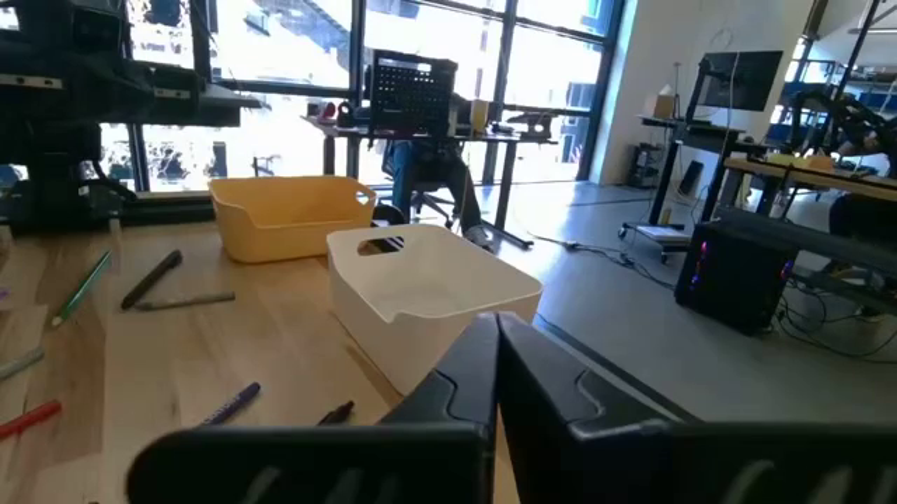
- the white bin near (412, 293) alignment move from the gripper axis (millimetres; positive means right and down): [-62, 169]
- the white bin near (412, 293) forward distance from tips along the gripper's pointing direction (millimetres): 374
